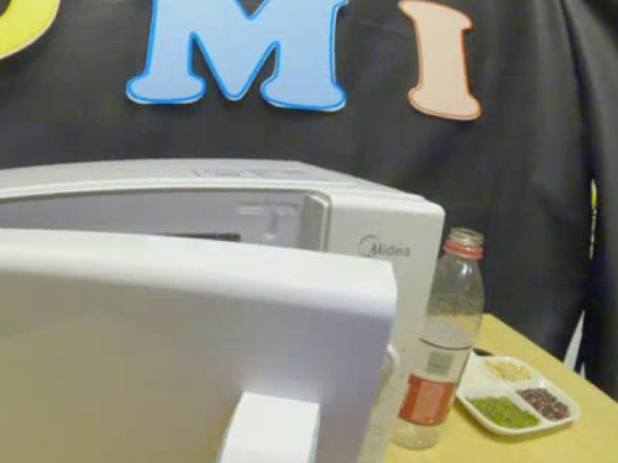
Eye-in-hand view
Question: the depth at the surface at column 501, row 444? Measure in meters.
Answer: Roughly 0.424 meters.

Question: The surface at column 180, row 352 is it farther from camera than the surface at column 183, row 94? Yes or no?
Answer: No.

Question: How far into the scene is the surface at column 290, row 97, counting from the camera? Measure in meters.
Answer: Roughly 0.779 meters.

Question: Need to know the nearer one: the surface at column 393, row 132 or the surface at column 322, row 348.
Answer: The surface at column 322, row 348.

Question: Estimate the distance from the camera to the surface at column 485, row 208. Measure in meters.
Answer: Roughly 0.934 meters.

